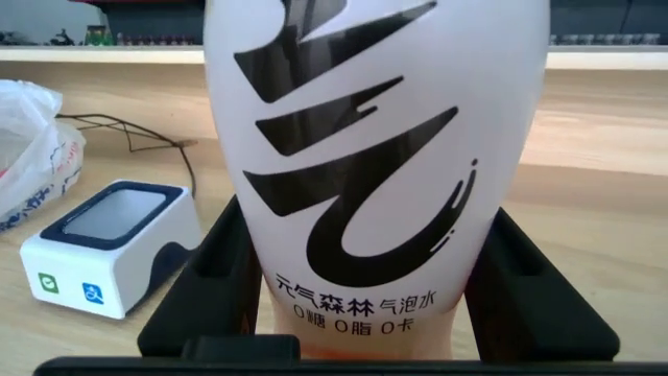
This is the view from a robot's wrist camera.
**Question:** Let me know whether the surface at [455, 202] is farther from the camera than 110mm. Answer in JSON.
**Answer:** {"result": false}

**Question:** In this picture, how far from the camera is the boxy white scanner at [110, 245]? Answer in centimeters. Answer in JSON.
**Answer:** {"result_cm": 25.9}

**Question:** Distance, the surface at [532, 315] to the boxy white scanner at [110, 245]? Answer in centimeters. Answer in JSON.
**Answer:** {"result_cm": 28.5}

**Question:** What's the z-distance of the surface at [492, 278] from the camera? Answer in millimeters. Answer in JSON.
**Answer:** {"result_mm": 82}

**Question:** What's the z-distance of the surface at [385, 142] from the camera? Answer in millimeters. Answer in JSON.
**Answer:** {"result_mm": 58}

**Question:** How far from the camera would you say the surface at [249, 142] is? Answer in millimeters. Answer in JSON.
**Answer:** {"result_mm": 65}

